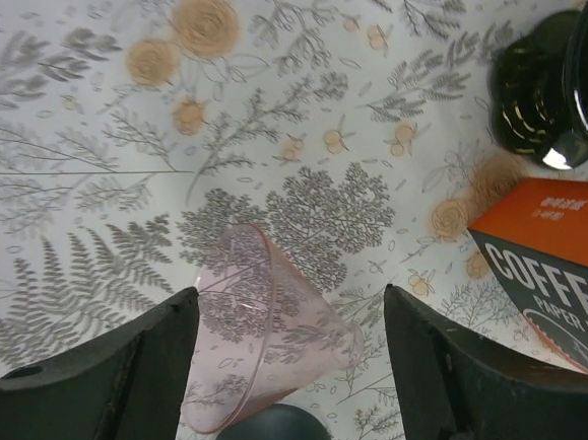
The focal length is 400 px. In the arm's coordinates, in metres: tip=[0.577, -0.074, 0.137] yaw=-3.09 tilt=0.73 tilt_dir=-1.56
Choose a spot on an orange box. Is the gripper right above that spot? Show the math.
Orange box: at (545, 238)
Going straight down, the gripper lands at: (285, 249)
Error right in the picture ~ 0.129 m
Error up in the picture ~ 0.015 m
Picture right, in the arm's axes = (cos(yaw), sin(yaw)) = (cos(-3.09), sin(-3.09)) = (-0.999, -0.052)
Picture up, in the arm's axes = (-sin(yaw), cos(yaw)) = (0.052, -0.999)
Move = error right * picture right + error up * picture up = 0.129 * (-0.999, -0.052) + 0.015 * (0.052, -0.999) = (-0.128, -0.022) m
New position = tip + move = (0.577, -0.074) + (-0.128, -0.022) = (0.449, -0.096) m
Length of the move = sqrt((-0.128)**2 + (-0.022)**2) = 0.130 m
Lined up (within 0.02 m)? 0.130 >= 0.02, so no
